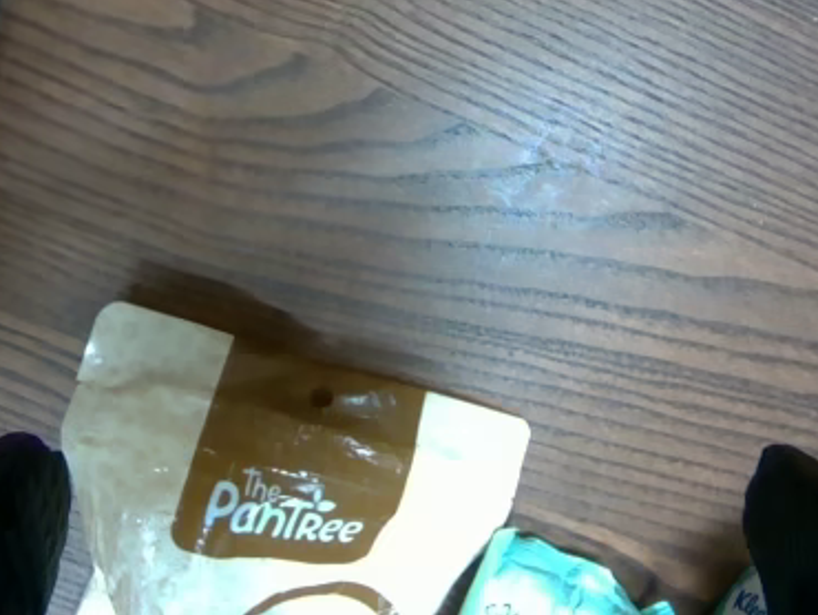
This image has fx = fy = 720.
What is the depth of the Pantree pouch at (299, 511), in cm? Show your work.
Actual span ≈ 14.3 cm
Opposite edges: (62, 443), (470, 561)
Apparent span = √((470 - 62)² + (561 - 443)²) = 425 px
Depth = focal length × actual span / apparent span = 720 × 14.3 / 425 = 24.2 cm
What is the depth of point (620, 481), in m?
0.269
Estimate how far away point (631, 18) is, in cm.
25.2
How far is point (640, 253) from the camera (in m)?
0.261
